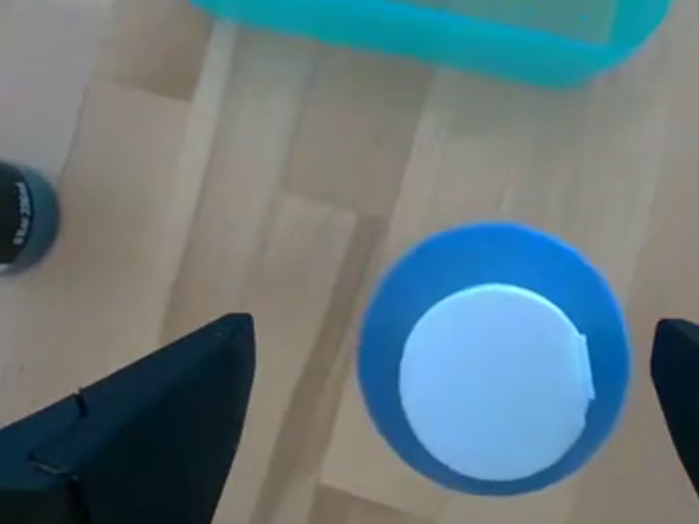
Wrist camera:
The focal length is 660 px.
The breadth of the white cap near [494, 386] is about 3cm.
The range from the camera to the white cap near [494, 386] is 9cm.
